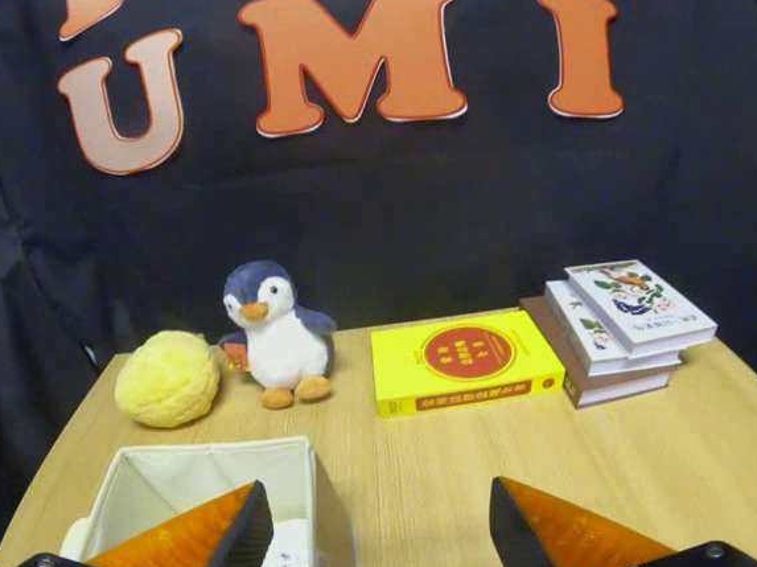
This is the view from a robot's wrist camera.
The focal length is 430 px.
Operator: A robot computes the horizontal offset from the yellow book to the yellow plush ball in image pixels, with x increasing rightward. Is that offset positive or negative?
A: negative B: positive
Robot: A: negative
Operator: Keeping the yellow book visible while masking the penguin toy, from which side of the image should a card slide in: right or left?
A: right B: left
Robot: B: left
Operator: If this photo were placed immediately to the right of another photo, would the yellow plush ball be closer to the join than to this photo's outer edge?
A: yes B: no
Robot: A: yes
